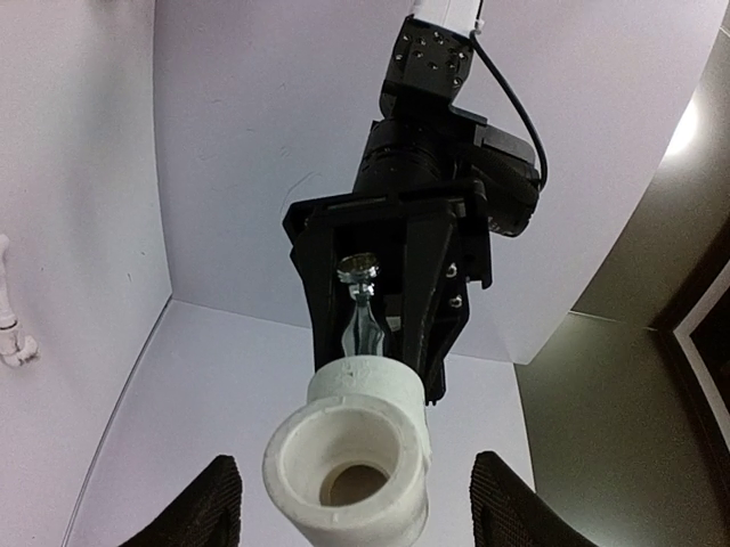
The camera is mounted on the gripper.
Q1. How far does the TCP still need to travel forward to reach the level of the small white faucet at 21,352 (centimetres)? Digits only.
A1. 18.7

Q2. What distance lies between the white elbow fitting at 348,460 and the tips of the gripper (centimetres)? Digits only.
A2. 0.8

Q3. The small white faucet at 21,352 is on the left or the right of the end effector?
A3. left

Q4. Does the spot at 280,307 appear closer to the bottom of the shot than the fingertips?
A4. no

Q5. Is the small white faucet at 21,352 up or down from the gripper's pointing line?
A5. down

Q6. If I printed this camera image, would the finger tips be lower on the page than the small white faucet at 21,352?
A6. yes

